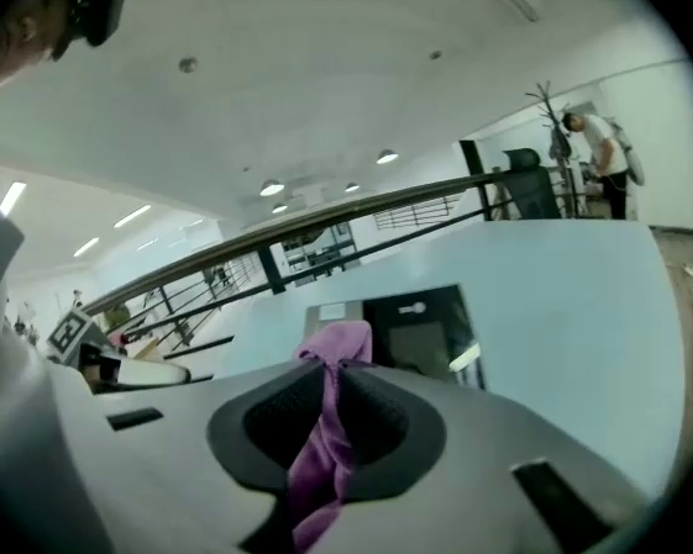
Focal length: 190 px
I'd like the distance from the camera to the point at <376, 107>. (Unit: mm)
3031 mm
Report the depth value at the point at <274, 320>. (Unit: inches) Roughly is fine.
19 in
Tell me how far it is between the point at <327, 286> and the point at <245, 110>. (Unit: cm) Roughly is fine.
364 cm
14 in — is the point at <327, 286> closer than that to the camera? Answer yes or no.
no
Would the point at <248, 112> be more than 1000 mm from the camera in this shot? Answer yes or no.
yes
